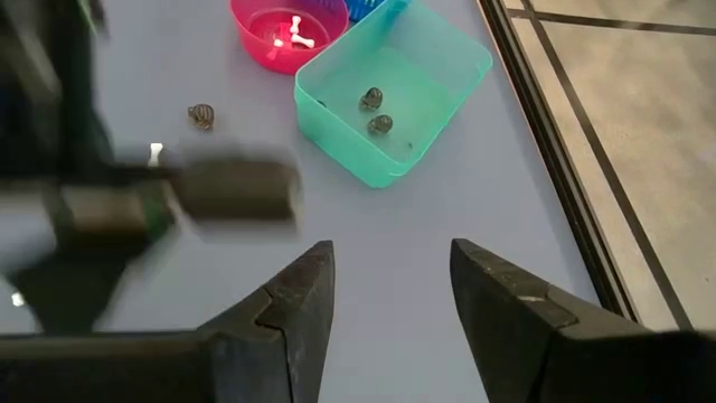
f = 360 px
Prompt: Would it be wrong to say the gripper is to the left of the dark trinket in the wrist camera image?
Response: Yes

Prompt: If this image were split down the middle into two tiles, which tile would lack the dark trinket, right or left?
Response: Right

